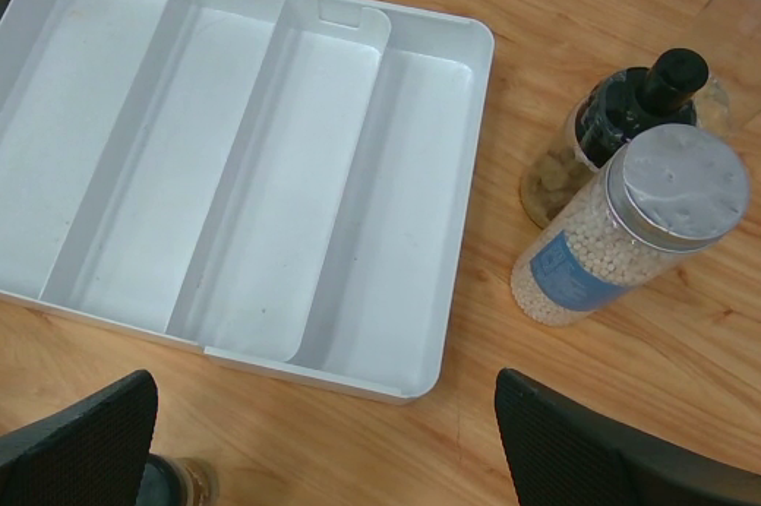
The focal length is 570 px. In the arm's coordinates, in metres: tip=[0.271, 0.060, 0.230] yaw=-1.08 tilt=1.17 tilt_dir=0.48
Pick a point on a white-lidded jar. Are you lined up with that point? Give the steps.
White-lidded jar: at (669, 195)
Spot straight below the gripper: (316, 444)
Offset right in the picture ≈ 0.149 m
Offset up in the picture ≈ 0.094 m
Picture right, in the arm's axes = (cos(yaw), sin(yaw)) = (cos(-1.08), sin(-1.08)) = (0.471, -0.882)
Picture up, in the arm's axes = (-sin(yaw), cos(yaw)) = (0.882, 0.471)
Move = offset right × picture right + offset up × picture up = 0.149 × (0.471, -0.882) + 0.094 × (0.882, 0.471) = (0.153, -0.087) m
New position = tip + move = (0.271, 0.060) + (0.153, -0.087) = (0.424, -0.027) m
Distance to move = √(0.153² + (-0.087)²) = 0.176 m
Lined up (within 0.02 m)? 0.176 ≥ 0.02, so no
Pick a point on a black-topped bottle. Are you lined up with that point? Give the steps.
Black-topped bottle: at (637, 100)
Spot straight below the gripper: (316, 444)
Offset right in the picture ≈ 0.162 m
Offset up in the picture ≈ 0.165 m
Picture right, in the arm's axes = (cos(yaw), sin(yaw)) = (cos(-1.08), sin(-1.08)) = (0.471, -0.882)
Picture up, in the arm's axes = (-sin(yaw), cos(yaw)) = (0.882, 0.471)
Move = offset right × picture right + offset up × picture up = 0.162 × (0.471, -0.882) + 0.165 × (0.882, 0.471) = (0.222, -0.065) m
New position = tip + move = (0.271, 0.060) + (0.222, -0.065) = (0.493, -0.005) m
Distance to move = √(0.222² + (-0.065)²) = 0.231 m
Lined up (within 0.02 m)? 0.231 ≥ 0.02, so no
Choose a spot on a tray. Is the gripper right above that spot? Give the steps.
Tray: at (214, 164)
Spot straight below the gripper: (316, 444)
Offset right in the picture ≈ -0.074 m
Offset up in the picture ≈ 0.192 m
Picture right, in the arm's axes = (cos(yaw), sin(yaw)) = (cos(-1.08), sin(-1.08)) = (0.471, -0.882)
Picture up, in the arm's axes = (-sin(yaw), cos(yaw)) = (0.882, 0.471)
Move = offset right × picture right + offset up × picture up = -0.074 × (0.471, -0.882) + 0.192 × (0.882, 0.471) = (0.134, 0.156) m
New position = tip + move = (0.271, 0.060) + (0.134, 0.156) = (0.405, 0.216) m
Distance to move = √(0.134² + 0.156²) = 0.206 m
Lined up (within 0.02 m)? 0.206 ≥ 0.02, so no
